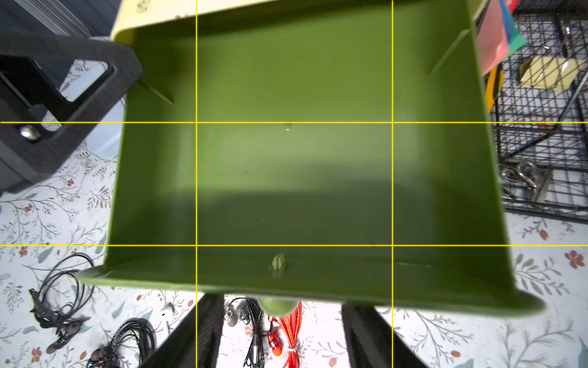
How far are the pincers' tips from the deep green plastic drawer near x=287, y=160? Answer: Around 78 millimetres.
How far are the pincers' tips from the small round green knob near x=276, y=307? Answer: Around 11 millimetres.
